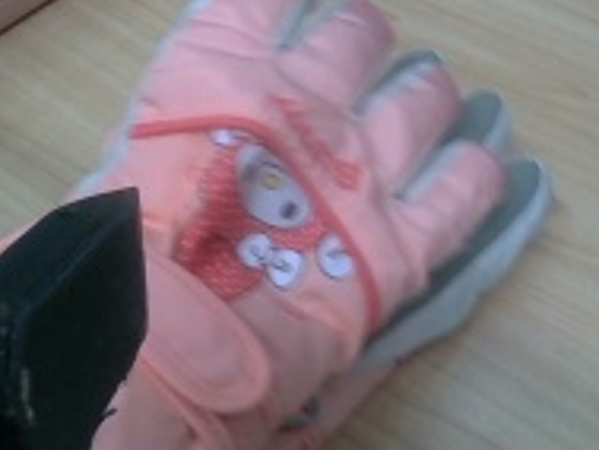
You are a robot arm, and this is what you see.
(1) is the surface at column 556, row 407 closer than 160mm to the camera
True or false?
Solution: false
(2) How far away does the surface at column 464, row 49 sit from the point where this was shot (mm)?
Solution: 317mm
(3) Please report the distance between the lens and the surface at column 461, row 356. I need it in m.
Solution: 0.229m
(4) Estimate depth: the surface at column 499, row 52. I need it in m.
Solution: 0.313m
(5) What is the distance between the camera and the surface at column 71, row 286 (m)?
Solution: 0.075m
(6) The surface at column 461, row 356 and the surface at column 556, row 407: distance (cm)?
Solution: 3.4cm
